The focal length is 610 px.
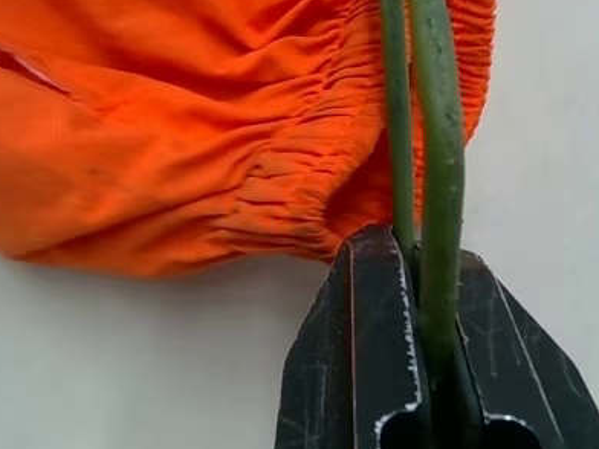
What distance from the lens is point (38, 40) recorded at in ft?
0.409

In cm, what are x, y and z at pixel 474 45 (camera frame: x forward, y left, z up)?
(11.0, -3.3, 3.4)

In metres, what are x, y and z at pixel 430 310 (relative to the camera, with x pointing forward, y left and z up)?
(0.066, -0.015, -0.010)

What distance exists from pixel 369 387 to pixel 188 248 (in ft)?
0.175

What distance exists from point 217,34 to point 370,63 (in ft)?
0.120

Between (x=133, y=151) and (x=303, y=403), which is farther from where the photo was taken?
(x=133, y=151)

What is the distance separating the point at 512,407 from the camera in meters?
0.058

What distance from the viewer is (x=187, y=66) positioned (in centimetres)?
11.8

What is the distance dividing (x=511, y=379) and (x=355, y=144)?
4.7 centimetres

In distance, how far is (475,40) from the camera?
0.110 meters

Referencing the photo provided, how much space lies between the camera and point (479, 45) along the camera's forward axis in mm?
110

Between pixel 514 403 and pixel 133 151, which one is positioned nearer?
pixel 514 403

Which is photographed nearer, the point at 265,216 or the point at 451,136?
the point at 451,136

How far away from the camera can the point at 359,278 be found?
7.3 cm

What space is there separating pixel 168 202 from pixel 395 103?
0.041 meters

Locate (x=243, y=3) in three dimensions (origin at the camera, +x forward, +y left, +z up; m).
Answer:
(0.126, 0.011, 0.046)

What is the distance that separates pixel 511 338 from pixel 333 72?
0.203ft

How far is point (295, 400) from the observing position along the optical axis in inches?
2.46

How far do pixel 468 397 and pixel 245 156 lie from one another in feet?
0.201

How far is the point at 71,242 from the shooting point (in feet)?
0.359

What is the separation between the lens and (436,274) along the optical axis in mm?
66
